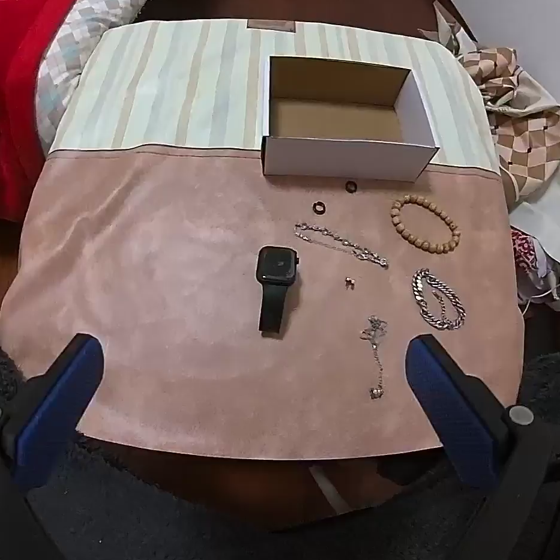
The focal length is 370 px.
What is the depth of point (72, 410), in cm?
8.3
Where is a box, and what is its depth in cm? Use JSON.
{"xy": [334, 117], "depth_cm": 42.4}
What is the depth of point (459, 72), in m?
0.469
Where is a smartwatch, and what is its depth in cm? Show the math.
Pixel: (277, 264)
Edge pixels: (267, 332), (280, 246)
Span in the image = √((280 - 267)² + (332 - 246)²) = 87 px
Actual span ≈ 7.5 cm
Depth = focal length × actual span / span in the image = 370 × 7.5 / 87 = 31.9 cm
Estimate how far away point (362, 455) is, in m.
0.280
